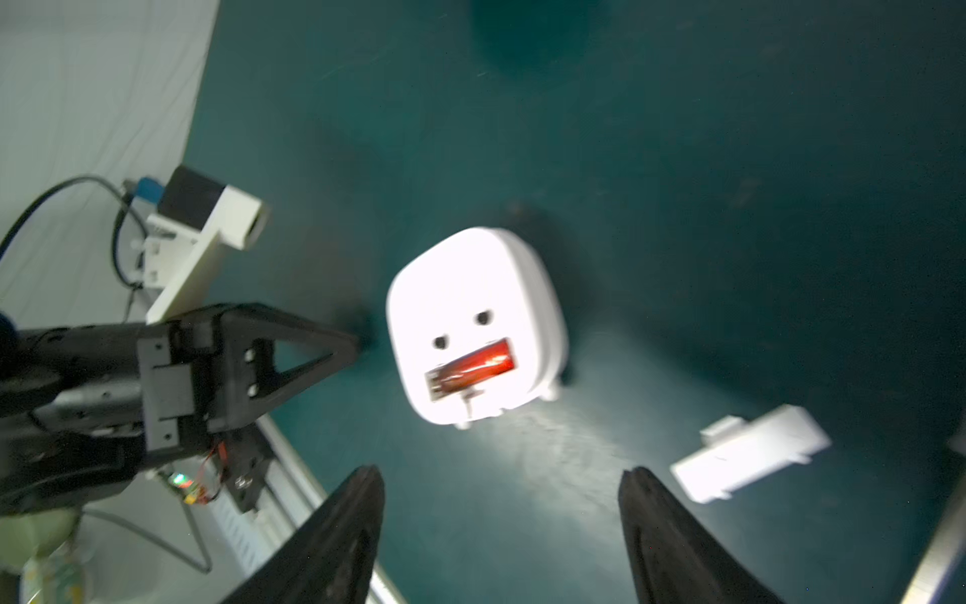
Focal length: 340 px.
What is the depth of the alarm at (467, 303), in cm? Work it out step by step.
True size ≈ 9.1 cm
Edge pixels: (446, 238), (503, 413)
Apparent size = √((503 − 446)² + (413 − 238)²) = 184 px
Distance from the camera = focal length × true size / apparent size = 340 × 9.1 / 184 = 16.8 cm
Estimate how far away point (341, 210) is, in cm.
29.2
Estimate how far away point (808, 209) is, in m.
0.148
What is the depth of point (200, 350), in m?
0.191
